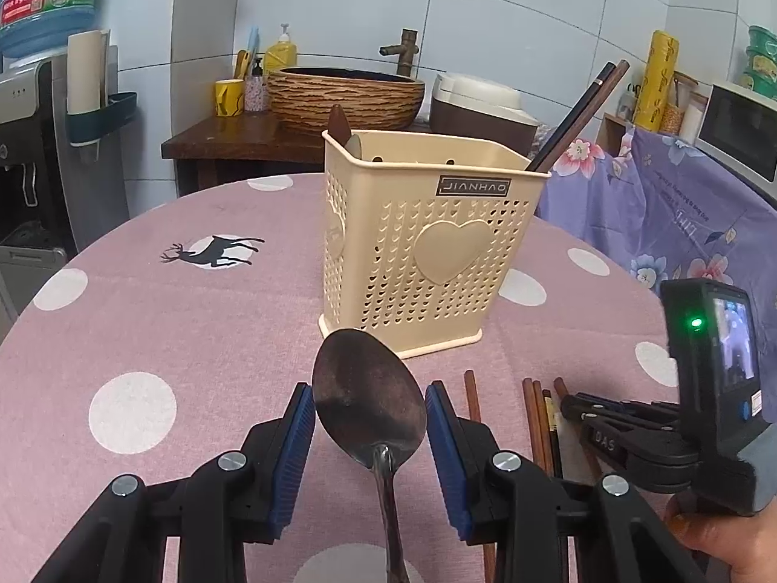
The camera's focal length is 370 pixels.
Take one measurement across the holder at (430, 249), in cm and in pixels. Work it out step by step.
Real size ≈ 16.4 cm
Edges: (432, 351), (436, 135)
Size in pixels = √((436 − 432)² + (351 − 135)²) = 216 px
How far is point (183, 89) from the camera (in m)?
0.707
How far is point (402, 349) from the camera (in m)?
0.276
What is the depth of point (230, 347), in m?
0.266
